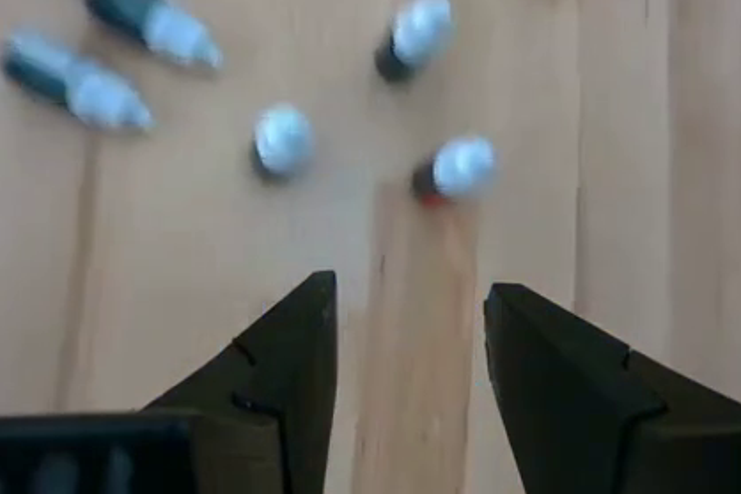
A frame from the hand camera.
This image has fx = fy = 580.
<question>teleop here, will the small white-capped bottle located at x=64, y=78 fit between the pads at 4 cm open?
(a) No
(b) Yes</question>
<answer>(b)</answer>
